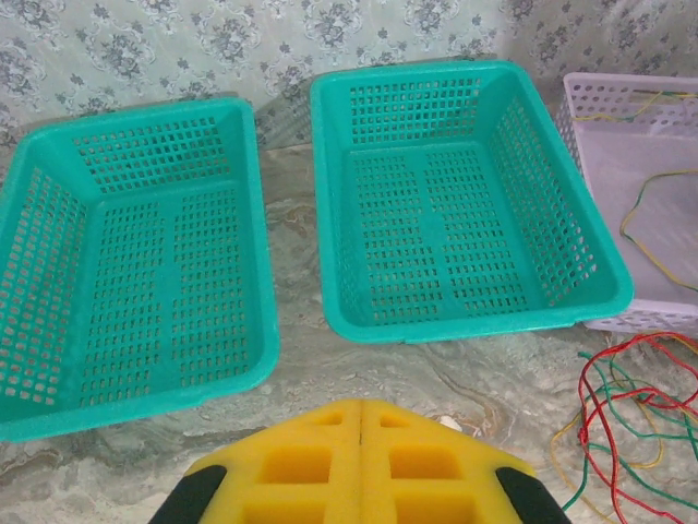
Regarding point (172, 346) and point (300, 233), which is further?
point (300, 233)

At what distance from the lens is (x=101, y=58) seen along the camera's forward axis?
17.93 inches

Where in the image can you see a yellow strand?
(648, 254)

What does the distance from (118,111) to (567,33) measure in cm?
57.1

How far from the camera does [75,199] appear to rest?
0.524m

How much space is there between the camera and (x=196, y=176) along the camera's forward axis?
0.558 m

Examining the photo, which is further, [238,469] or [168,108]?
[168,108]

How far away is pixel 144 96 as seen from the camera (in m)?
0.501

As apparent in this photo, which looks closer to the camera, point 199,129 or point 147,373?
point 147,373

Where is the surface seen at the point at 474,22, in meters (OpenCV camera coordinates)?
(0.145, -0.289, 0.511)

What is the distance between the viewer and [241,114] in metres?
0.491

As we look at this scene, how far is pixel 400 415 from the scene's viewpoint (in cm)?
8.2

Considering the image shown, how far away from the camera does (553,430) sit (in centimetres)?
39.6

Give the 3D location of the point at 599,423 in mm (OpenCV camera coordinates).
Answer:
(231, 151, 399)

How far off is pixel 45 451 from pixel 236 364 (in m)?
0.190

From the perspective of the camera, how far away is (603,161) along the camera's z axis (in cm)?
57.0

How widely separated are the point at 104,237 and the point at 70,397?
198mm

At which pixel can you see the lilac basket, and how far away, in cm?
(611, 93), 55.5 cm

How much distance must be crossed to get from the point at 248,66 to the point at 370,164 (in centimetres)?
19.3
